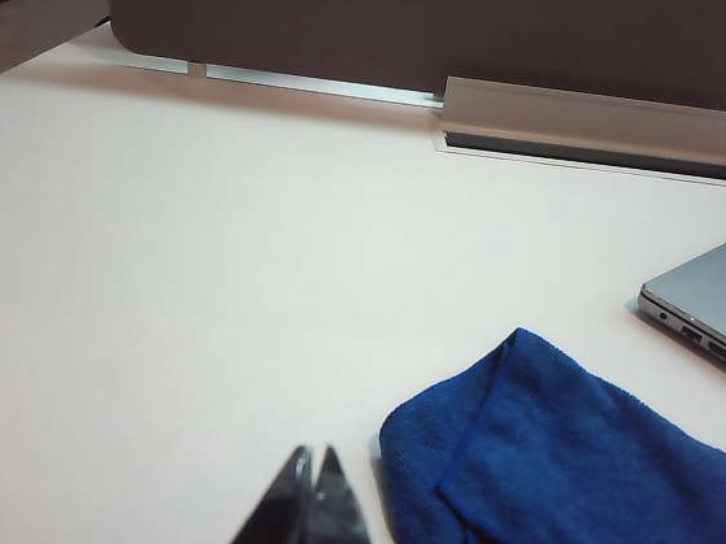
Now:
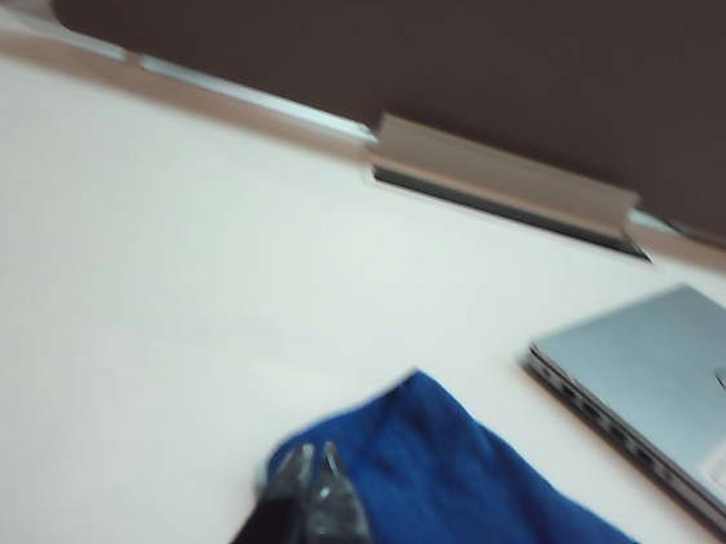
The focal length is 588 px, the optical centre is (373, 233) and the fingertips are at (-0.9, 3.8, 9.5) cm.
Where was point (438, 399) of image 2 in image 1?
[546, 356]
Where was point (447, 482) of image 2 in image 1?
[569, 439]
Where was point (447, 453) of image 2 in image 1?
[565, 410]
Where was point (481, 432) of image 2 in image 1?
[598, 385]
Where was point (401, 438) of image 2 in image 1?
[513, 399]
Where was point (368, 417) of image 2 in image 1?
[474, 382]
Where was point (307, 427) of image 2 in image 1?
[413, 397]
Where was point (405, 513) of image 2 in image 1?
[528, 474]
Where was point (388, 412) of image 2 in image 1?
[495, 375]
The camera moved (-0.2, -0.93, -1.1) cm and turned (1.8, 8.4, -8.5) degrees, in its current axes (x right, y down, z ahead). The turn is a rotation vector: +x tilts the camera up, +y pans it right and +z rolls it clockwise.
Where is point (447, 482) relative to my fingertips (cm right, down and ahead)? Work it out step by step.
Same point in image 1: (569, 439)
Lens distortion: small
Corrected for the turn = (569, 439) rotated by (-1.8, -8.4, 8.5) degrees = (446, 473)
Disparity in y = 473 - 482 = -9 px, too small to triangulate
Depth ~ 30.8 cm
Right of the camera ~ 3.8 cm
Down from the camera ~ 12.9 cm
Offset = (right, down, depth) - fingertips = (3.8, 12.9, 30.8) - (-0.9, 3.8, 9.5) = (4.7, 9.1, 21.3) cm
Between the fingers? no
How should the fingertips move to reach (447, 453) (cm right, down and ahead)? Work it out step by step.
Same point in image 1: (565, 410)
Lens distortion: small
Corrected for the turn = (565, 410) rotated by (-1.8, -8.4, 8.5) degrees = (447, 444)
Disparity in y = 444 - 453 = -9 px, too small to triangulate
Depth ~ 32.2 cm
Right of the camera = (x - centre x) * depth / focal length = (447 - 373) * 32.2 / 588 = 4.1 cm
Down from the camera = (y - centre y) * depth / focal length = (453 - 233) * 32.2 / 588 = 12.0 cm
Offset = (right, down, depth) - fingertips = (4.1, 12.0, 32.2) - (-0.9, 3.8, 9.5) = (5.0, 8.2, 22.7) cm
Between the fingers? no
